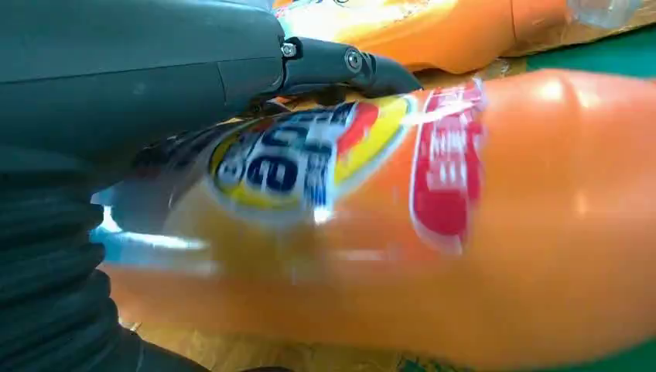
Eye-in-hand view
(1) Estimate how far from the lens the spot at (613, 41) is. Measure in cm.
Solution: approx. 20.1 centimetres
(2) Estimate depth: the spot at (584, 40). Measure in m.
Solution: approx. 0.203 metres
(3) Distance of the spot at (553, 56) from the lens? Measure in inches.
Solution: approx. 8.4 inches
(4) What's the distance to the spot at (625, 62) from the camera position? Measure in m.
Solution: approx. 0.186 metres
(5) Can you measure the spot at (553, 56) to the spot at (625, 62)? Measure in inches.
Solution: approx. 1.5 inches
